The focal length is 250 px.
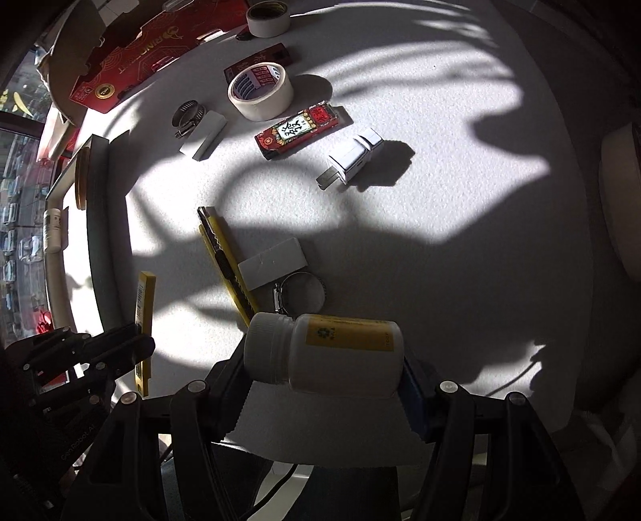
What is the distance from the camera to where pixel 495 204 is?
6.36 inches

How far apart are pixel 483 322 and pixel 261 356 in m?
0.174

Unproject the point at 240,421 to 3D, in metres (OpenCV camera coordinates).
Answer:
(-0.082, 0.146, 0.204)

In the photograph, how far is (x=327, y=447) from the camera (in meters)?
0.192

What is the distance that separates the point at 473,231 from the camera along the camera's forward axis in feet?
0.545

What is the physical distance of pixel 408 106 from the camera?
0.166m

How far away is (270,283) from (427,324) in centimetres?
12.6

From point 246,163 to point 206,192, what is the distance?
0.149 ft

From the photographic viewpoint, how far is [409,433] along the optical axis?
0.181 m

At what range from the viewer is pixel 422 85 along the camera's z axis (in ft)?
0.534

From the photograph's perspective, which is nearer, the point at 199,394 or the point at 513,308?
the point at 199,394

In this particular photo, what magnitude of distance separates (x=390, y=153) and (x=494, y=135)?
0.354 ft

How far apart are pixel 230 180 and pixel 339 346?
0.172m

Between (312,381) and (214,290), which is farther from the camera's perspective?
(214,290)

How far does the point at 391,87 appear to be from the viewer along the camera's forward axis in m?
0.167

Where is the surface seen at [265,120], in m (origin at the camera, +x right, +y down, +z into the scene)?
(-0.051, -0.135, 0.184)

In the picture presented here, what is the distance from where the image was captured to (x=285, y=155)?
0.183m

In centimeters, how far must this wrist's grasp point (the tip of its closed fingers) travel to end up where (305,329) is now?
4.1

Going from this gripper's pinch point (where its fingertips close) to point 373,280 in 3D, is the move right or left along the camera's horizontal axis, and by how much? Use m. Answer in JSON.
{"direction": "right", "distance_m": 0.036}

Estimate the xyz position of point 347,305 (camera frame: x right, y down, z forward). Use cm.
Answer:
(1.8, 2.4, 18.4)

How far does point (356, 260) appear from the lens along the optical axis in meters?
0.181

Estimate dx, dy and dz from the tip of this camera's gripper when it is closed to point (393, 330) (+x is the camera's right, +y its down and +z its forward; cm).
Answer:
(2.7, -1.4, -3.5)

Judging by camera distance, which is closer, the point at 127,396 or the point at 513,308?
the point at 127,396

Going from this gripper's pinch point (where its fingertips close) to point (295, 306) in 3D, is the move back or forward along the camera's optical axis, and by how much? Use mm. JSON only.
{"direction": "forward", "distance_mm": 60}

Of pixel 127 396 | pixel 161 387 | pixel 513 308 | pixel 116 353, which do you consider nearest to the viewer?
pixel 127 396

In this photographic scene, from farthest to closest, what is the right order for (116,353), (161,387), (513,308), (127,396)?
(161,387), (513,308), (116,353), (127,396)
